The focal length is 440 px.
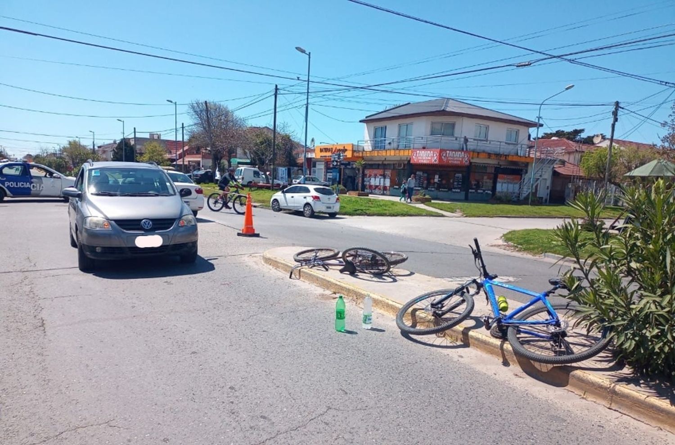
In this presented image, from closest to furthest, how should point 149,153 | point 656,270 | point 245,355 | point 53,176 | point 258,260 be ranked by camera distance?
1. point 656,270
2. point 245,355
3. point 258,260
4. point 53,176
5. point 149,153

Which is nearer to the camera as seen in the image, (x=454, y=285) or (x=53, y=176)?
(x=454, y=285)

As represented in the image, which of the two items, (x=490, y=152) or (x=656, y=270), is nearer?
(x=656, y=270)

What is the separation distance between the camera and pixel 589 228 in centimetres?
412

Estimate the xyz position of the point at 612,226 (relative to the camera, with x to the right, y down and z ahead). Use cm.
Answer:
(258, 4, 416)

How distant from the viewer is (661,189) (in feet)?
12.2

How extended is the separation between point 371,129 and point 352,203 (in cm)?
1905

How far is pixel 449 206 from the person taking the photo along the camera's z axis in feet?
89.0

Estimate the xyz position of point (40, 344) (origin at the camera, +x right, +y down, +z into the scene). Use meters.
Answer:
(-2.93, 1.21, 4.38)

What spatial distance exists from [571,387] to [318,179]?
39.2 metres

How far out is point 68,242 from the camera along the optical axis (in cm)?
976

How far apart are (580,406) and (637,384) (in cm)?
48

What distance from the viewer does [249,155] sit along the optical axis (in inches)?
2226

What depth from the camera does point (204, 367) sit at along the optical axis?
159 inches

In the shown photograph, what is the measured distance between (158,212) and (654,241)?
657cm

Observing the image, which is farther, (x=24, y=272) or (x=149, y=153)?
(x=149, y=153)

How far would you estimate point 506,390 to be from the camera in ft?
12.7

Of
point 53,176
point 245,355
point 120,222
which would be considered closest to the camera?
point 245,355

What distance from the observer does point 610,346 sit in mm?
4105

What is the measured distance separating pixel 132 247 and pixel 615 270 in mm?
6314

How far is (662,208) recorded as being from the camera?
3539 mm

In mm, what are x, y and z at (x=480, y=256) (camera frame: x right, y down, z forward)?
(1620, 389, 5008)

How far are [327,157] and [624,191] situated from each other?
41291 mm
